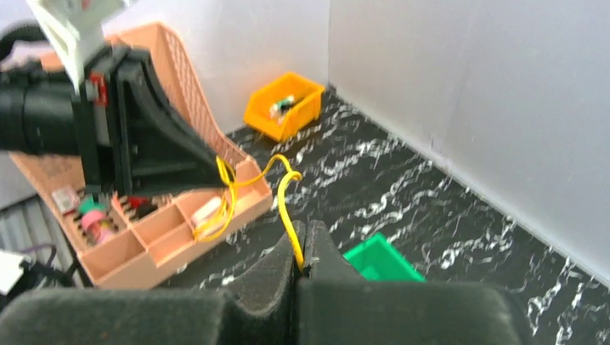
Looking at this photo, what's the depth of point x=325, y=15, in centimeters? Depth: 94.6 centimeters.
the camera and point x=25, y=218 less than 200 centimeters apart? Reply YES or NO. YES
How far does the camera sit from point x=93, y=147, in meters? Estimated at 0.246 meters.
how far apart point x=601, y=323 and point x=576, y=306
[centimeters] They're about 4.1 centimeters apart.
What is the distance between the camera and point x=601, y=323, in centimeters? Somewhere near 56.3 centimeters.
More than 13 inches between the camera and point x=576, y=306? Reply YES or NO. YES
